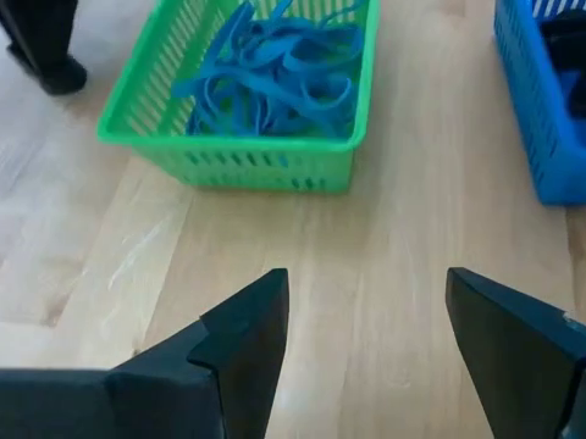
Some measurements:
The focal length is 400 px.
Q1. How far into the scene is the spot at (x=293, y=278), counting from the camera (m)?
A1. 0.19 metres.

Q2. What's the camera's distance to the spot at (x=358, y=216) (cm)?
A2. 20 centimetres.

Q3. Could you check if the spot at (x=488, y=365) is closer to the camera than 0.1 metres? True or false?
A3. True.

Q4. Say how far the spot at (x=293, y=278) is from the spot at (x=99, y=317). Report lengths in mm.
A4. 95 millimetres.

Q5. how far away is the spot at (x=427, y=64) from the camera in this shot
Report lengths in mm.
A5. 234 millimetres.

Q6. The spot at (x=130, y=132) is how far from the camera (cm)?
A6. 18 centimetres.

